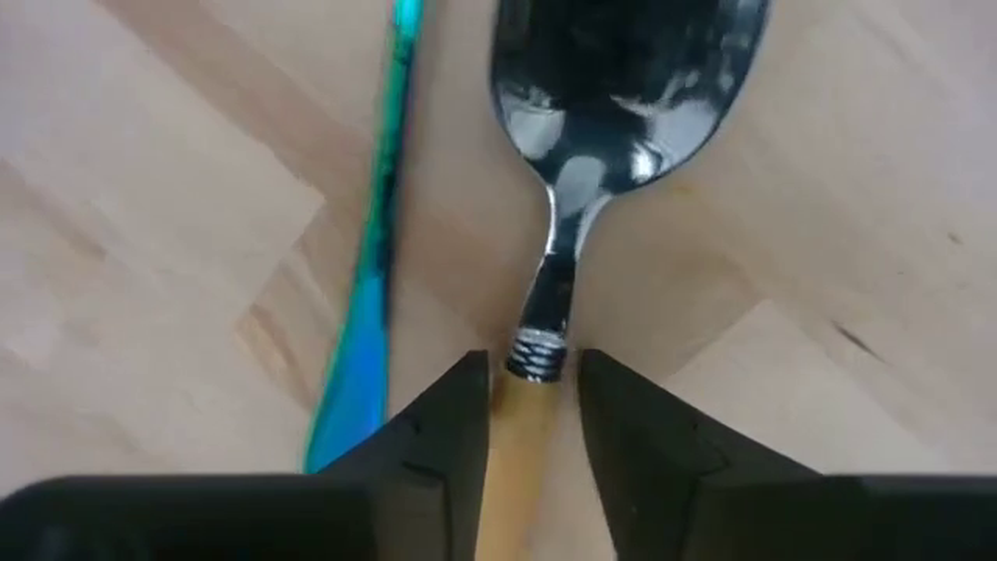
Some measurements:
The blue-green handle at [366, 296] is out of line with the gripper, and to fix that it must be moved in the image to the right.
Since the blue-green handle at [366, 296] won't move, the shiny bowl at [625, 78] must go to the left in the image to meet it.
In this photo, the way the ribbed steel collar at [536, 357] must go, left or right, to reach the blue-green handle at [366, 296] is left.
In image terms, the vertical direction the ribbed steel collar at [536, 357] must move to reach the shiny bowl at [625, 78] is up.
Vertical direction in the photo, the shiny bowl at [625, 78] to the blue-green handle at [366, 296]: down.
